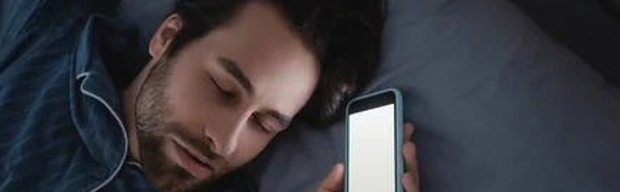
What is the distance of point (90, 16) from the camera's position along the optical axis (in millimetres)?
1053

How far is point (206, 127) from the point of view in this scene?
0.82 metres

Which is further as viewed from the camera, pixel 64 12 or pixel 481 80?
pixel 64 12

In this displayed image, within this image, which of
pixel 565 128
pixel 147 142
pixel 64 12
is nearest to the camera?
pixel 565 128

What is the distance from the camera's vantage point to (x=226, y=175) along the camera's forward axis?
96 centimetres

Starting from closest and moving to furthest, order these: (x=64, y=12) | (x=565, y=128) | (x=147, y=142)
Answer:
(x=565, y=128) < (x=147, y=142) < (x=64, y=12)

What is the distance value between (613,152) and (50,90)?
2.57ft

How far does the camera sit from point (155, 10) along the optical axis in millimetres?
1060

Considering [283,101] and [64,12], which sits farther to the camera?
[64,12]

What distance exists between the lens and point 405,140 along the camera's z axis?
0.82 m

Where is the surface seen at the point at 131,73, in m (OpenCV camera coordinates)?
(-0.29, -0.04, 1.05)

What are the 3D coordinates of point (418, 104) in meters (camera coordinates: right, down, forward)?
(0.15, 0.01, 0.85)

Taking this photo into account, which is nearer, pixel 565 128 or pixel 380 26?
pixel 565 128

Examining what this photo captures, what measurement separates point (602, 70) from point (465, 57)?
0.19 meters

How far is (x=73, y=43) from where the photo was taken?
1036 millimetres

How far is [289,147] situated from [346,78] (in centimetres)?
14

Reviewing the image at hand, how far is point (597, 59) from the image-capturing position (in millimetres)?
822

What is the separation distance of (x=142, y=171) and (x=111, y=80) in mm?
153

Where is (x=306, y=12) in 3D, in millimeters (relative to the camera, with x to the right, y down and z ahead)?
(-5, -121, 890)

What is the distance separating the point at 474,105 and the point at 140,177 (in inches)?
19.0

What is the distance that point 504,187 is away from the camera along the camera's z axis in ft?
2.44

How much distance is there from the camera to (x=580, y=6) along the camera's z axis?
84cm

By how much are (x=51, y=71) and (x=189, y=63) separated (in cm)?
28
